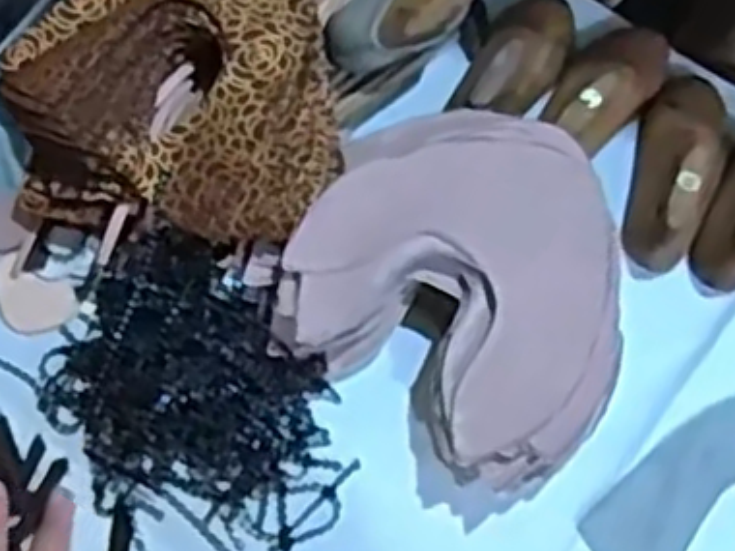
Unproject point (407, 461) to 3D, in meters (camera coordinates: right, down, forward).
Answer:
(0.018, 0.101, 0.651)

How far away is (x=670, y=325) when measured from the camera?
0.71m

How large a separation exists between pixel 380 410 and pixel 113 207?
190 mm

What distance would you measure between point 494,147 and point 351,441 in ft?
0.61

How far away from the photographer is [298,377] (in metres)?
0.65

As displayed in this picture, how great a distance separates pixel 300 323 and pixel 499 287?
0.360 ft

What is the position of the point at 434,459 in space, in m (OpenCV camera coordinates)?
(0.033, 0.100, 0.653)

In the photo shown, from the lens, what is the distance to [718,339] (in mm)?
713

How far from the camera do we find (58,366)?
0.63 meters

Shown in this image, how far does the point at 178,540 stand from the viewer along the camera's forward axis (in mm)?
609

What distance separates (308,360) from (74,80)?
0.21 metres

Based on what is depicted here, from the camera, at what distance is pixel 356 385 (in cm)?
66.0

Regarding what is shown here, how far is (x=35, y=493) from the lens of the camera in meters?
0.59

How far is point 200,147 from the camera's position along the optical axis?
624mm

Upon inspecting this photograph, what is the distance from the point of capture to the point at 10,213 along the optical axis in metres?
0.64

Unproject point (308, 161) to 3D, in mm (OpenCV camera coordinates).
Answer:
(-35, -65, 635)
